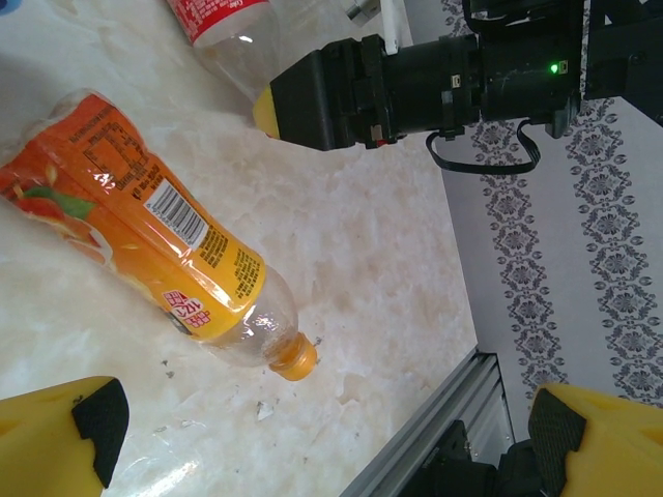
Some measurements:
Suppose a hand presses on the camera-view left side of the orange-label bottle located at column 156, row 238 and shoves it sideways; will the orange-label bottle located at column 156, row 238 go toward the gripper or away from the gripper? -> Toward the gripper.
If the gripper slid straight sideways into the red-label bottle located at column 223, row 25, which side of the red-label bottle located at column 223, row 25, as the camera sees it, would not take the hit, left or right? -> Left.
